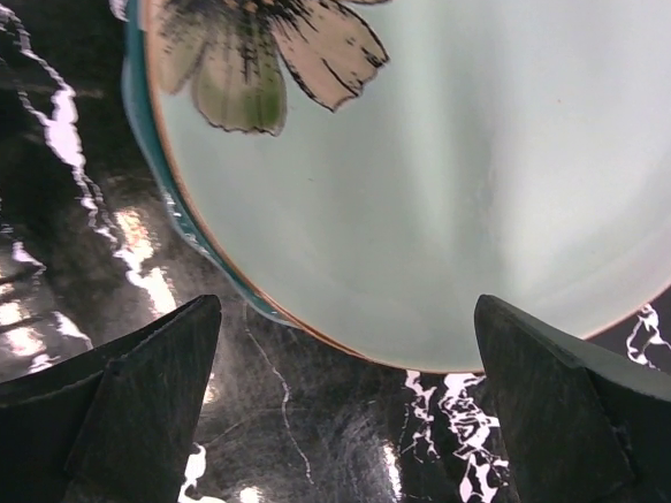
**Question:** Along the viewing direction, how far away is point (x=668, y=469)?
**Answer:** about 5.9 cm

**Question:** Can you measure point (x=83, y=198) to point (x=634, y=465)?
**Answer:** about 18.8 cm

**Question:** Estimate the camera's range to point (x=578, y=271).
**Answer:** about 17.0 cm

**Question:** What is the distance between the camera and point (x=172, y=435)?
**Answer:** about 11.3 cm

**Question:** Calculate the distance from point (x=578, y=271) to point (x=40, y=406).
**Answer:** about 17.2 cm

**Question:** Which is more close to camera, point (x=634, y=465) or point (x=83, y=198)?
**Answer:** point (x=634, y=465)

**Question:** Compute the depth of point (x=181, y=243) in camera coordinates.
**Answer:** about 18.4 cm

